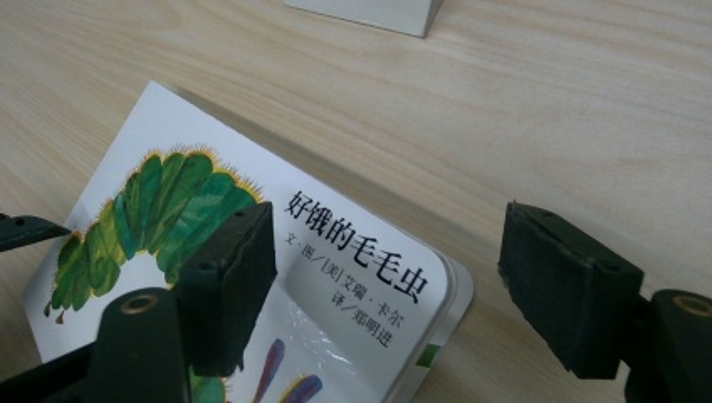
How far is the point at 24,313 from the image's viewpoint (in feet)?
0.669

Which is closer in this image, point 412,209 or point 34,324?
point 412,209

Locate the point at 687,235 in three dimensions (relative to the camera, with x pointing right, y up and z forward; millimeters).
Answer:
(103, -11, 112)

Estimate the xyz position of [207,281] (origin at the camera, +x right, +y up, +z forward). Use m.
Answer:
(-0.026, -0.014, 0.065)

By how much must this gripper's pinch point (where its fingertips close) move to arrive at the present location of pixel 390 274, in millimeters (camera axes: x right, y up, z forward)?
(1, -14, -11)

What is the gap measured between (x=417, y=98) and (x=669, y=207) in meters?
0.094

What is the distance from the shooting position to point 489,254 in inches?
5.12

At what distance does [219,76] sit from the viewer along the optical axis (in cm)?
19.0

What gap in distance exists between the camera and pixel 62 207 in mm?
211

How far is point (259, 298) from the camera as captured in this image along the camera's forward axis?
0.085 metres

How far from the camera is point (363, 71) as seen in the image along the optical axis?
0.162m

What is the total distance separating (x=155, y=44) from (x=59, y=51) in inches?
3.44

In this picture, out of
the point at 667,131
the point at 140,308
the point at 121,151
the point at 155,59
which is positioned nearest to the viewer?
the point at 140,308

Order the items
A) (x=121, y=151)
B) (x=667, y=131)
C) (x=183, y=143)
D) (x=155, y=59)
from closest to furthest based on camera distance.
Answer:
(x=667, y=131) → (x=183, y=143) → (x=121, y=151) → (x=155, y=59)

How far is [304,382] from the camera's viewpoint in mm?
107

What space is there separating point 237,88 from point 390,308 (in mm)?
139

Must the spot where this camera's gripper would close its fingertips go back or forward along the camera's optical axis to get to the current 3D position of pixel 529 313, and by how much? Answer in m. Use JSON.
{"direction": "back", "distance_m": 0.027}

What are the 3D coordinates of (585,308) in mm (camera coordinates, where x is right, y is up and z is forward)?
(43, -20, 67)

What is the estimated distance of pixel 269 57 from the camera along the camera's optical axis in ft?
0.595

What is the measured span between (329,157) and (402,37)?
61 mm

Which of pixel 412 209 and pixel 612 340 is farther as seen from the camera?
pixel 412 209

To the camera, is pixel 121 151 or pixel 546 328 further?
pixel 121 151

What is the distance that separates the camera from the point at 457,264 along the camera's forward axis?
133 millimetres

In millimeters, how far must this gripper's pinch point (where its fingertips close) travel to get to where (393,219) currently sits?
33

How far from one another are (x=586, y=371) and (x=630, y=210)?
7.3cm

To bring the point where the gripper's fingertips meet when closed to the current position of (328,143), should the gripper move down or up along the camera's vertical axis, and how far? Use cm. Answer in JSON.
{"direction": "up", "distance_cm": 3.2}
